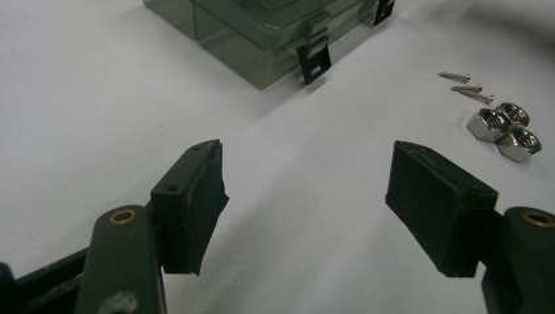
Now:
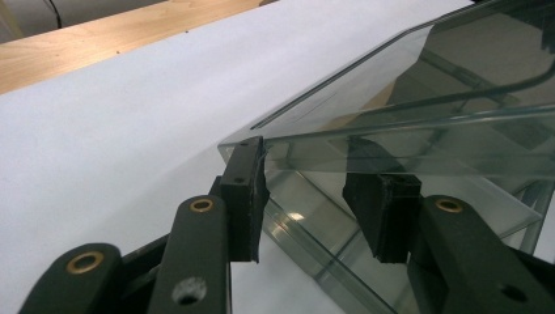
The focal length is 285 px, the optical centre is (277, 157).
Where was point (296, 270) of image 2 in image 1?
[186, 40]
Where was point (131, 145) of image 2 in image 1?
out of view
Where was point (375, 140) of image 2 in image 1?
moved
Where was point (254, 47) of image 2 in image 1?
out of view
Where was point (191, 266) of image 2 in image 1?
on the gripper
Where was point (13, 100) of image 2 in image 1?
out of view
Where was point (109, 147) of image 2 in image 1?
out of view
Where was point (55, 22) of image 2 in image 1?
out of view
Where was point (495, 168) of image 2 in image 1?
out of view
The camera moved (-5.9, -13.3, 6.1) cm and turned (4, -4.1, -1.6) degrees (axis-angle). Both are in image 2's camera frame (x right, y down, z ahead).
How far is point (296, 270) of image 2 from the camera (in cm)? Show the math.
Same point in image 1: (186, 40)
Lens distortion: small
Without the rotation = (186, 40) rotated by (-4, 4.1, 1.6) degrees = (213, 63)
Parallax in y = 63 - 270 = -207 px
Pixels from centre = 63 - 157 = -94 px
Depth = (focal length * move down - pixels from centre * move ahead) / parallax = (285 * (-13.3) - (-94) * 6.1) / (-207) = (-3790.5 - (-573.4)) / (-207) = -3217.1 / (-207) = 15.5 cm
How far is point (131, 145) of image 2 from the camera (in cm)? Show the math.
Same point in image 1: out of view, so can't triangulate
Estimated depth: about 18.9 cm
